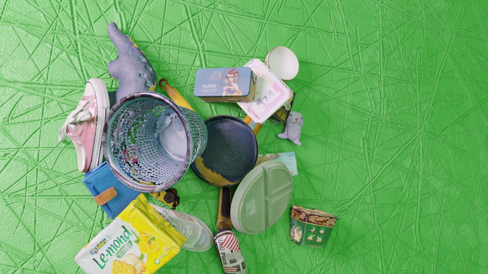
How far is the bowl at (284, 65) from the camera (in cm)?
112.7
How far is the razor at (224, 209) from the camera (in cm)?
98.0
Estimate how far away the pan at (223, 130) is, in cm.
96.2
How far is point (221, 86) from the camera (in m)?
0.96
